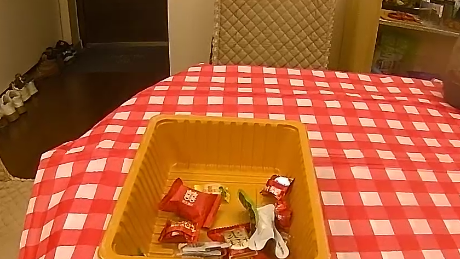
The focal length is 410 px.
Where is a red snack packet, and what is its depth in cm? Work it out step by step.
Pixel: (185, 202)
Opposite edges: (167, 191), (215, 213)
Size in pixels = √((215 − 167)² + (213 − 191)²) = 53 px
Actual size ≈ 6.4 cm
Distance from the camera = focal length × actual size / size in pixels = 410 × 6.4 / 53 = 49.5 cm
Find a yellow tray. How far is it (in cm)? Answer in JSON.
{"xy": [231, 152], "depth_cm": 57.5}
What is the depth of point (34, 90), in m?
2.411
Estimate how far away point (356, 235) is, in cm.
48.7
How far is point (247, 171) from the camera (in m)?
0.578
